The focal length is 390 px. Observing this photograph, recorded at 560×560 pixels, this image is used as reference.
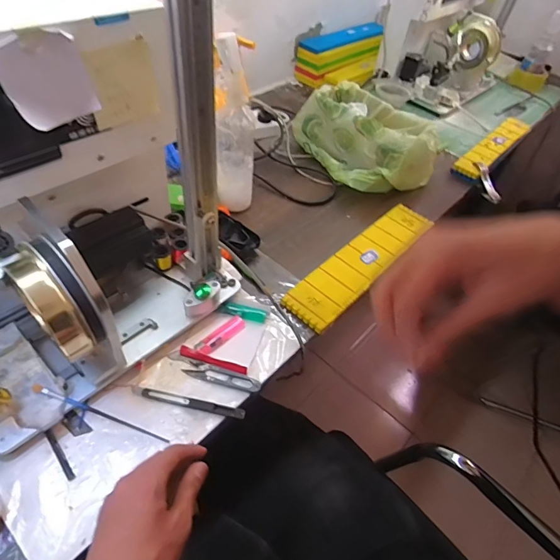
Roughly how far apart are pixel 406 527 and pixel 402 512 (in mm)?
20

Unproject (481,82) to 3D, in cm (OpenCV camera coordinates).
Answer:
(58.3, -57.4, 114.4)

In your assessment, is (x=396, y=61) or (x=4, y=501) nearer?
(x=4, y=501)

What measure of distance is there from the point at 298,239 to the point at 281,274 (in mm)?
85

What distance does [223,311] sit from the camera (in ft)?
1.90

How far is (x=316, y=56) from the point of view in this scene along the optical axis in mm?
1068

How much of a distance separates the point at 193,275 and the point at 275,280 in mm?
130

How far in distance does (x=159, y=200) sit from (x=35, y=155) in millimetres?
221

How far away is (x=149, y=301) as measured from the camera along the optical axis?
0.56 metres

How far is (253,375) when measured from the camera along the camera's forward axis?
1.681 feet

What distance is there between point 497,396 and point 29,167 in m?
1.29

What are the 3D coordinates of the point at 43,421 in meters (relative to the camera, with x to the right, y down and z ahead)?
(-0.261, 0.156, 0.434)

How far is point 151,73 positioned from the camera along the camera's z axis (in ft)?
1.38

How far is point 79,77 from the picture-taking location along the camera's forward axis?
0.38m

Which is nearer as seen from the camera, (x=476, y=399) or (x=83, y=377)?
(x=83, y=377)

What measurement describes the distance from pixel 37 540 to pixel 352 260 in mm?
532

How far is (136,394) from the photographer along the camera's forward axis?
48.6 centimetres

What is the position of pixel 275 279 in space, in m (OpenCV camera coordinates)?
(-0.008, -0.002, 0.636)

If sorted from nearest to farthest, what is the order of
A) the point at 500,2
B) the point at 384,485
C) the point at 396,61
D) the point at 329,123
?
the point at 384,485
the point at 329,123
the point at 396,61
the point at 500,2

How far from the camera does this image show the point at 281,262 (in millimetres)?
657

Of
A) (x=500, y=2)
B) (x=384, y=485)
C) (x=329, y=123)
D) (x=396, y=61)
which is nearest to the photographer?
(x=384, y=485)

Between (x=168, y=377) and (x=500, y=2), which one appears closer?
(x=168, y=377)

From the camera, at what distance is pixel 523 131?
955mm
